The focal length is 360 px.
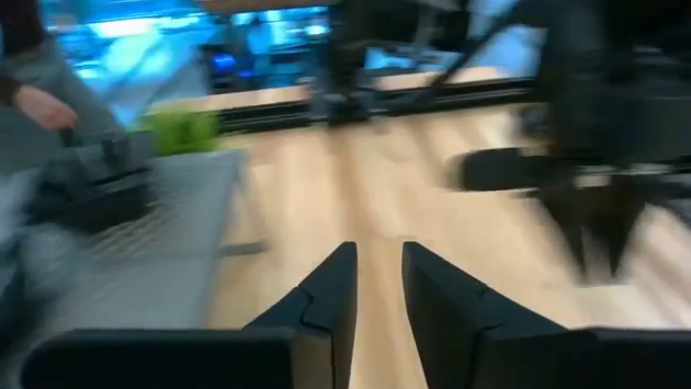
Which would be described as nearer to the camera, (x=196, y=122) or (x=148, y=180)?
(x=148, y=180)

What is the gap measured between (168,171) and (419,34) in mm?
1962

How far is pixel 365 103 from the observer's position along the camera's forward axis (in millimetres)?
633

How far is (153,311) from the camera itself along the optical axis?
20.9 cm

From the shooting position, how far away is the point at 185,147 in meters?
0.382

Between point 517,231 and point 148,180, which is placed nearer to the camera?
point 148,180

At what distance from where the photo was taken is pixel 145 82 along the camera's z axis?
2.956 meters

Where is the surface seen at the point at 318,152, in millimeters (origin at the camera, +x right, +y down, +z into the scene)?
(-43, -67, 575)

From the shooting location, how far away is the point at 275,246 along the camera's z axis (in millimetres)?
426

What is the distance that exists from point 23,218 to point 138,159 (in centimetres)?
8.2

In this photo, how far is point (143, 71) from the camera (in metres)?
3.158

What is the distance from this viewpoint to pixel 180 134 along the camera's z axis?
0.384m

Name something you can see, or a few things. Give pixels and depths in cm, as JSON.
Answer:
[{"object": "stand", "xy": [114, 195], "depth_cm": 25.2}]

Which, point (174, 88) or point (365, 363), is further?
point (174, 88)

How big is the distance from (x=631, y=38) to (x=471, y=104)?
0.495 meters

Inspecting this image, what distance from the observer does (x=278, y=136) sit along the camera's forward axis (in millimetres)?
625

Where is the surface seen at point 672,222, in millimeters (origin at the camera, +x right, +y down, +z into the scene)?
(384, 33, 407)

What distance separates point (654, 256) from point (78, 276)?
52.8cm
